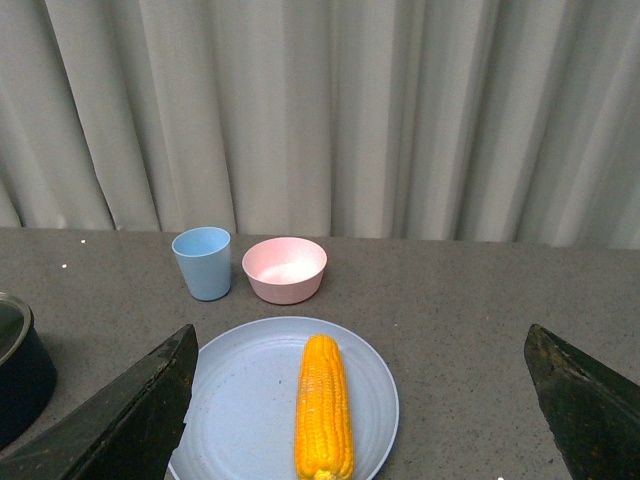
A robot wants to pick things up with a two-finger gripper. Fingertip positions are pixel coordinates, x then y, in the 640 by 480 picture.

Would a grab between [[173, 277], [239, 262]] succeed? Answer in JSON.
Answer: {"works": true}

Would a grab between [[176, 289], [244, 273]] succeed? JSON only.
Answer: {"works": false, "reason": "slips"}

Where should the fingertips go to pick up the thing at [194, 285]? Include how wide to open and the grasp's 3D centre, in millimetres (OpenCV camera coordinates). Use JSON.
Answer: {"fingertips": [[175, 279], [240, 261]], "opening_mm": 88, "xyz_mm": [-148, 34, 530]}

